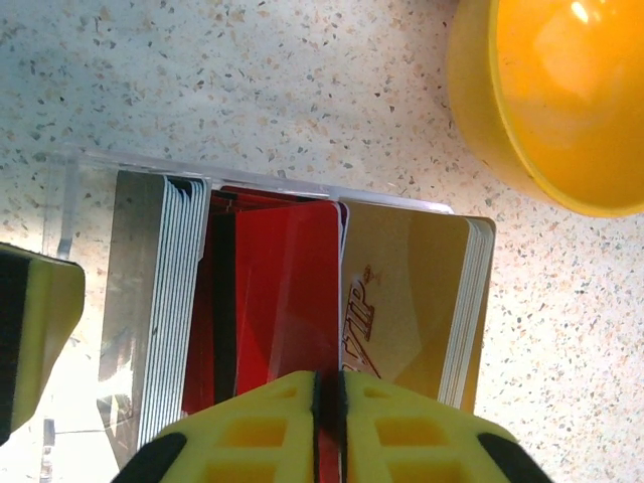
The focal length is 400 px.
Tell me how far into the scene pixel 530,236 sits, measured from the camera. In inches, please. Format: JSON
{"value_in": 7.8}
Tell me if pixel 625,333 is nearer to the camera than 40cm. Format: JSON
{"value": true}
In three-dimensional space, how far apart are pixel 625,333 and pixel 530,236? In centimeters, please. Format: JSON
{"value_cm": 9.8}
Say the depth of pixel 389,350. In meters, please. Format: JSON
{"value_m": 0.106}
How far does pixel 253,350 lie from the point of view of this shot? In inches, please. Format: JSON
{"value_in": 4.1}
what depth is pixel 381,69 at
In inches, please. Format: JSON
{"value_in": 6.4}
